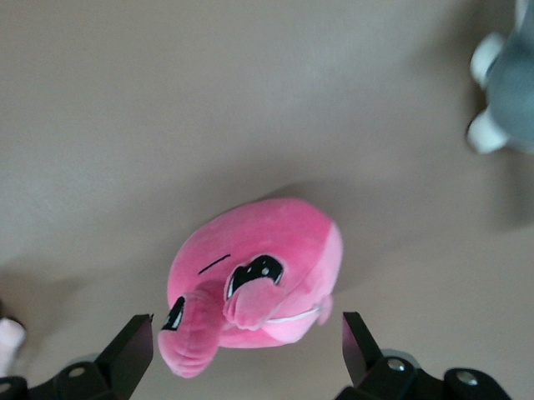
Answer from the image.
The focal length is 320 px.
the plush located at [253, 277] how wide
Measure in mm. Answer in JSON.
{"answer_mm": 168}
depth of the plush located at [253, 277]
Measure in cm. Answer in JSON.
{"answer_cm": 22.2}
